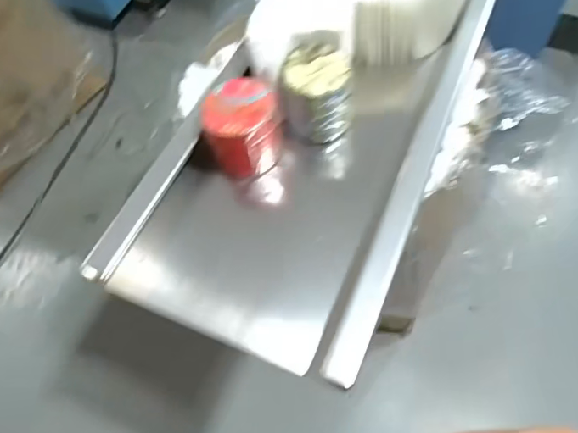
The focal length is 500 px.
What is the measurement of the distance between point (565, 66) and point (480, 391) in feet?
3.926

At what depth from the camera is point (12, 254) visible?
5.223 feet

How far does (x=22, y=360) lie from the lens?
1467 millimetres

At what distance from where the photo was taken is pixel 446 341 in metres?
1.376

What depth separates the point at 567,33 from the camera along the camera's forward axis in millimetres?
1748

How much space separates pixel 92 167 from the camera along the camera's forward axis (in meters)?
1.733

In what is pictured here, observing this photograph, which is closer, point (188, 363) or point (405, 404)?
point (405, 404)

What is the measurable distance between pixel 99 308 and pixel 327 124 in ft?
3.796

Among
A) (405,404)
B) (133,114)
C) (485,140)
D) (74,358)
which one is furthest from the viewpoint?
(133,114)

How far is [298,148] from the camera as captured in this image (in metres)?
0.692

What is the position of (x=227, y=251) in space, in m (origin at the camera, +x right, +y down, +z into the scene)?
(-0.083, 0.047, 0.685)

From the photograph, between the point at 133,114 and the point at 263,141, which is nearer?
the point at 263,141

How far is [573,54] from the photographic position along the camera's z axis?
68.59 inches

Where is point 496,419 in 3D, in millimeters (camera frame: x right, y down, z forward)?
(565, 551, 1353)

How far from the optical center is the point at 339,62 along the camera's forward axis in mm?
578

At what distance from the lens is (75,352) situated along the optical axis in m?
1.478

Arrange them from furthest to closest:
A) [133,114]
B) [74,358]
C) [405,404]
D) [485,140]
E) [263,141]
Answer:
[133,114]
[74,358]
[405,404]
[485,140]
[263,141]

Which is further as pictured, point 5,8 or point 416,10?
point 5,8

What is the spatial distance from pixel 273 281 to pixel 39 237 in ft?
3.796

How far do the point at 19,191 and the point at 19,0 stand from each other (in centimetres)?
59.9

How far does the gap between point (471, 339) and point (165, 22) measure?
67.72 inches

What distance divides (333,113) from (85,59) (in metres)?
1.394

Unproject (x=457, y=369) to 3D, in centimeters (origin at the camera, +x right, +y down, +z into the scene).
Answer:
(46.0, 41.8, 136.0)
